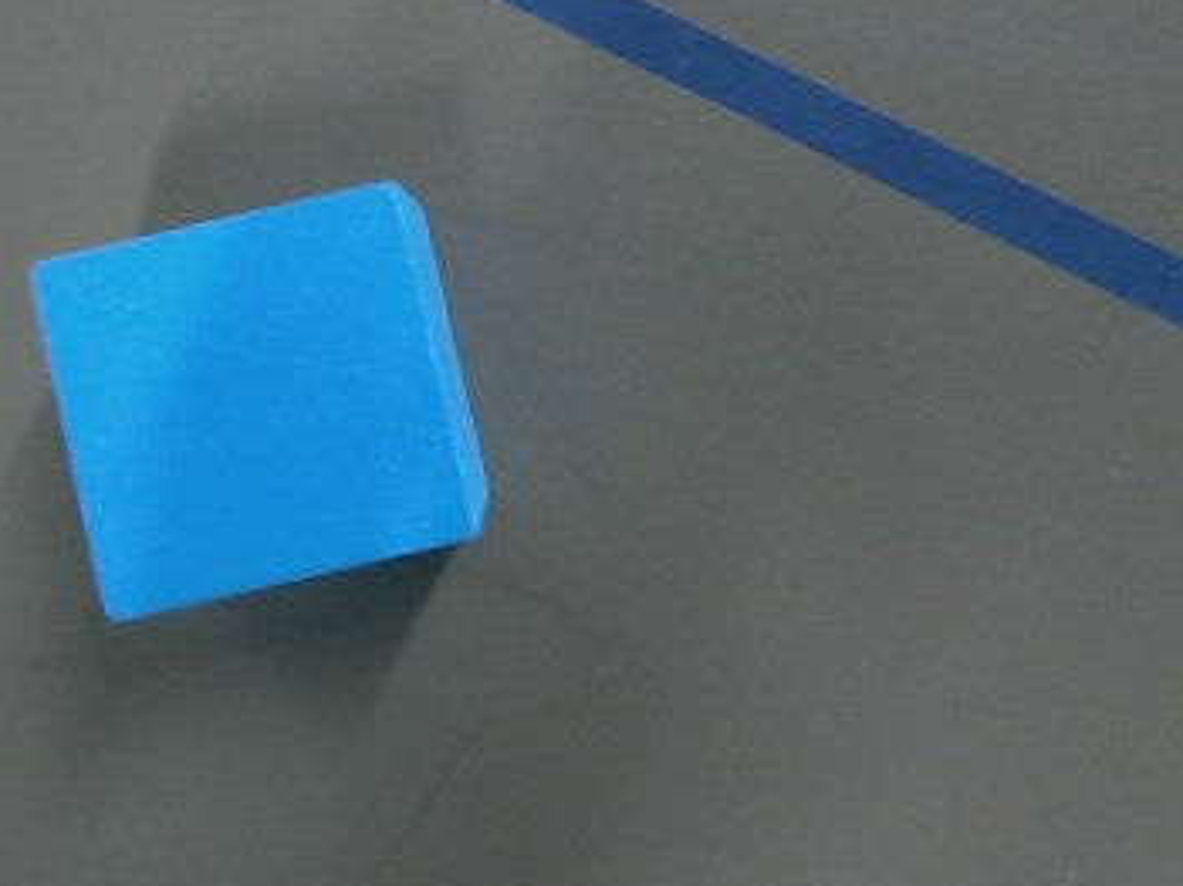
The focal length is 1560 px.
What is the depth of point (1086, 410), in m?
0.252
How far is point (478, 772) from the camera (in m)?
0.250
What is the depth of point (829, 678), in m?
0.251
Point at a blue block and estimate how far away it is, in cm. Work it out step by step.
Pixel: (261, 404)
Endpoints: (68, 443), (453, 354)
Span in pixels = sqrt((453 - 68)^2 + (443 - 354)^2) = 395 px
Real span ≈ 5.1 cm
Distance = focal length * real span / span in pixels = 1560 * 5.1 / 395 = 20.1 cm
